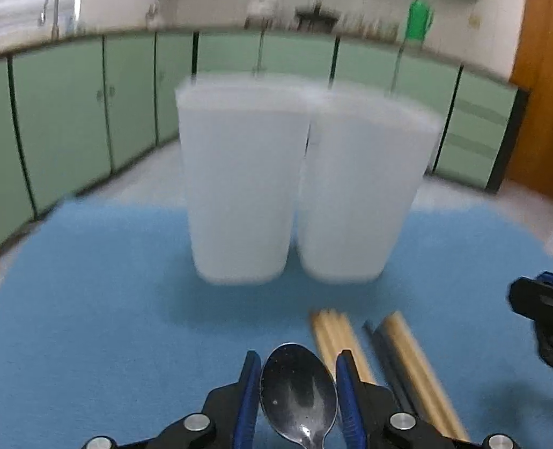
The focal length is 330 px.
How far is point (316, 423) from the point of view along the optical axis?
0.102 metres

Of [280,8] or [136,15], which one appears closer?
[136,15]

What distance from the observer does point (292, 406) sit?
10.8 cm

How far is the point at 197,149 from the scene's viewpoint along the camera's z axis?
0.564 feet

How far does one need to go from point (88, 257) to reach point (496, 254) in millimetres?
392

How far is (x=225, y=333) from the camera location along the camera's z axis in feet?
0.613

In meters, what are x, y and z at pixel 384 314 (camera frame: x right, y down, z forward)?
(0.074, 0.060, 0.210)

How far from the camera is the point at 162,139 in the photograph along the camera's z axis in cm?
192.5

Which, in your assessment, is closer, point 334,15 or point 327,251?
point 327,251

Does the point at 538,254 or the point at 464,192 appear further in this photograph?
the point at 464,192

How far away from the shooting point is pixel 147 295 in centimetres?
20.8

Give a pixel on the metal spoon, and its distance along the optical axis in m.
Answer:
(298, 395), 0.111 m

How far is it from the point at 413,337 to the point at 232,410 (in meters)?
0.156

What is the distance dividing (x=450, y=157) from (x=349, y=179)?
1.945 metres

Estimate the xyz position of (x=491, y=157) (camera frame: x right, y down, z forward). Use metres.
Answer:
(1.300, -0.465, 1.685)

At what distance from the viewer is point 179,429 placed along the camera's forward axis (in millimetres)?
66

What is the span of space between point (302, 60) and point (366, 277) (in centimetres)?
189.9

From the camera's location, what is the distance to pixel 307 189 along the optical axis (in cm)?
19.8
